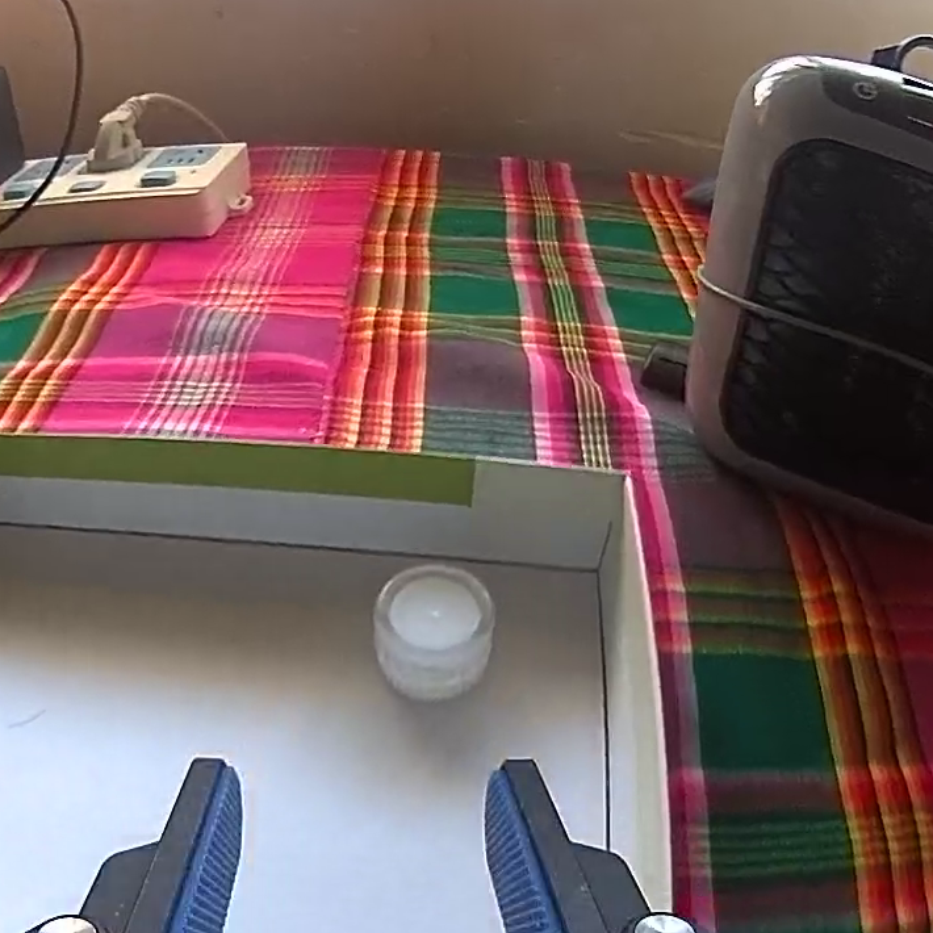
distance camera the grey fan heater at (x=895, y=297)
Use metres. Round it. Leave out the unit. 0.17
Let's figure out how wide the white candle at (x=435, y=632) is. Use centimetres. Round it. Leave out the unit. 3
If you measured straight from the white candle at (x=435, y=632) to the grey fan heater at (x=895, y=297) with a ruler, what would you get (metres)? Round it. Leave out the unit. 0.15
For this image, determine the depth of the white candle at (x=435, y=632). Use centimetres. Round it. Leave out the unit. 18
